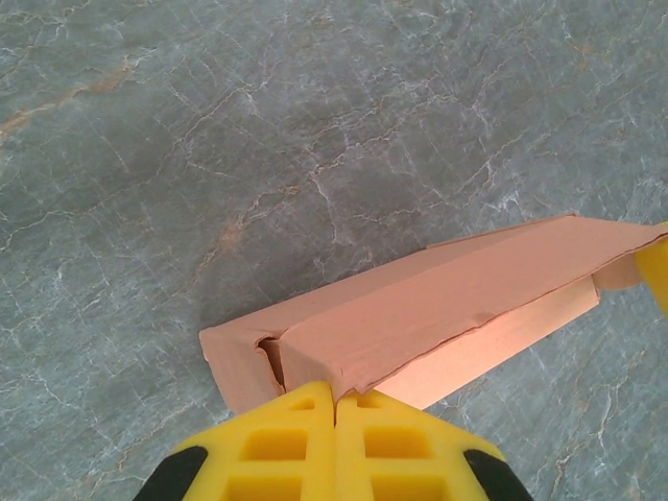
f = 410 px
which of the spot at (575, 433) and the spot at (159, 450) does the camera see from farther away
spot at (575, 433)
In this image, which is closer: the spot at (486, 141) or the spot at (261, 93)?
spot at (261, 93)
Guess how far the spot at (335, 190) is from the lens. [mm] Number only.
251
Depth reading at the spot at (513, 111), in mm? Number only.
321
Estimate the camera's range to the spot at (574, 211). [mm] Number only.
333
